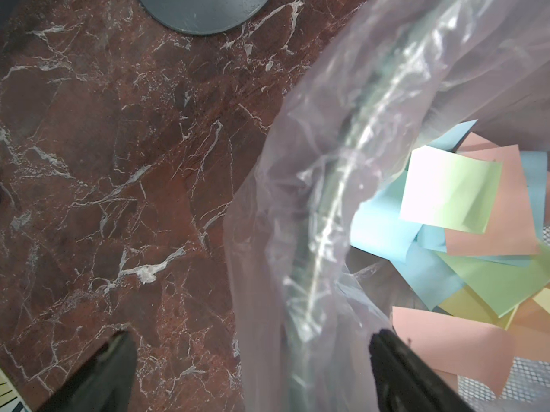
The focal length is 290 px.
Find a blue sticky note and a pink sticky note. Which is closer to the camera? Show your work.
Blue sticky note: at (383, 235), depth ≈ 23.4 cm
Pink sticky note: at (467, 348), depth ≈ 20.4 cm
Compare the depths: 20.4 < 23.4
Closer: pink sticky note
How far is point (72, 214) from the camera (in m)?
0.37
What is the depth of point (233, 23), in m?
0.34
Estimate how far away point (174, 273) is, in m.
0.35
